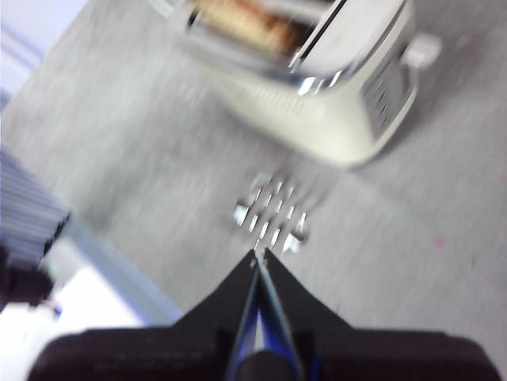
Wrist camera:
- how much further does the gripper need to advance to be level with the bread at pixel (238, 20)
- 26.0 centimetres
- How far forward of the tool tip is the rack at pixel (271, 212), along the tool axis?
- 32.3 centimetres
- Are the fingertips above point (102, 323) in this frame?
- yes
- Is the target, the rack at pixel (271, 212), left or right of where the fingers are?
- right
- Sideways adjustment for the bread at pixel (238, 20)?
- left: 2.0 centimetres
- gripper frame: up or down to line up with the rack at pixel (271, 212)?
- down
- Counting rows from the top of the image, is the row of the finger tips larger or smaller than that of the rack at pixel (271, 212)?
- larger
